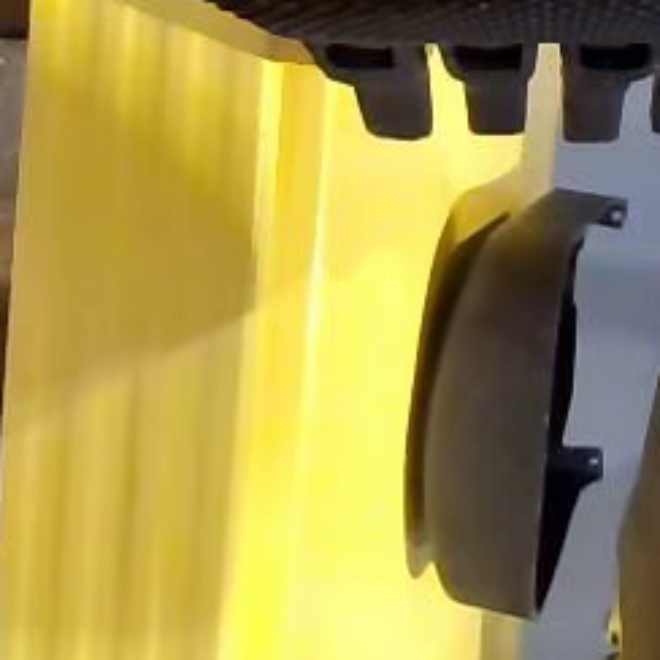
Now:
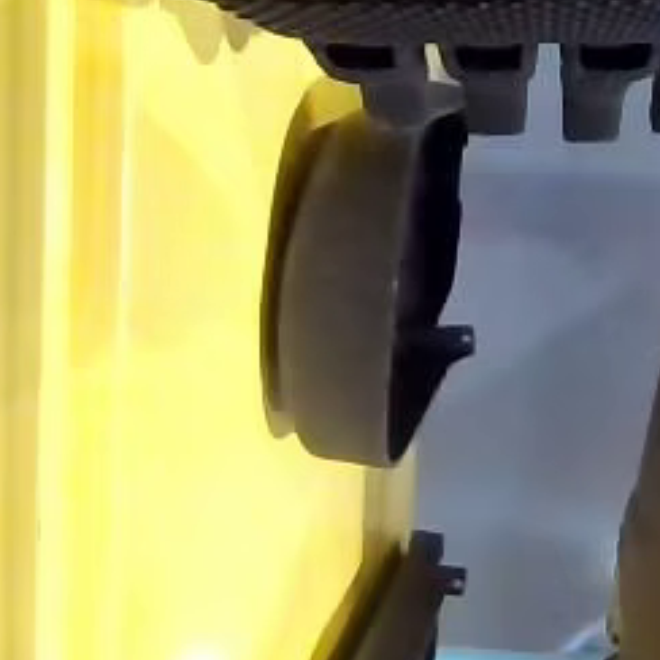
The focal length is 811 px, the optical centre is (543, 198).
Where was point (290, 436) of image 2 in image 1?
[428, 572]
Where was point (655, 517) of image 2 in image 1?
on the gripper
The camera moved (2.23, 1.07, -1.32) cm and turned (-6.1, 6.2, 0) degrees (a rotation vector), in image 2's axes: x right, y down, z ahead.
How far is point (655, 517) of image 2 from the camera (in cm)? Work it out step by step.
Match in image 1: it moves with the camera, so can't triangulate
Estimated depth ≈ 6.7 cm
